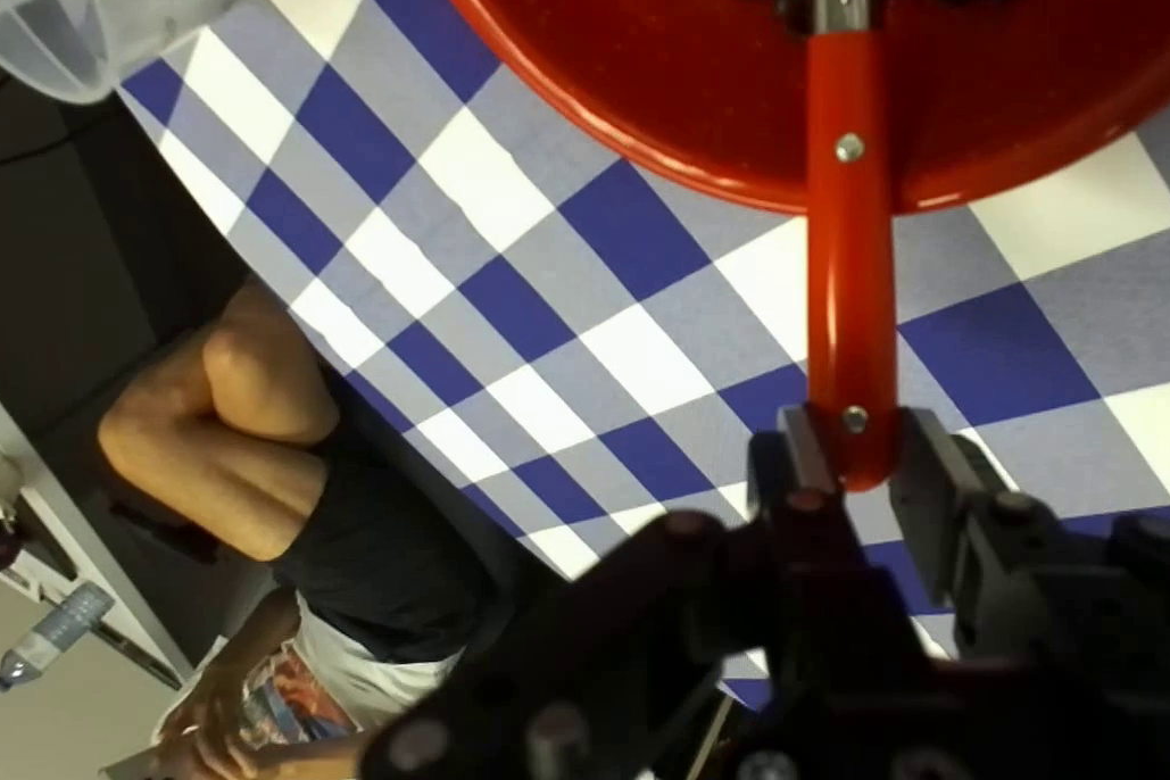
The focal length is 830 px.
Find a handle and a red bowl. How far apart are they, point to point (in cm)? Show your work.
Handle: at (851, 187), depth ≈ 15.4 cm
Red bowl: at (1027, 76), depth ≈ 15.4 cm
Gap in the image plane ≈ 3.8 cm
Depth gap = 15.4 − 15.4 = 0.0 cm
Straight-line distance = √(gap in the image plane² + depth gap²) = √(3.8² + 0.0²) = 3.8 cm
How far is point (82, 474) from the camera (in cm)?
148.0
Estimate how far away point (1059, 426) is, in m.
0.243
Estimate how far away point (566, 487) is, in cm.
41.0
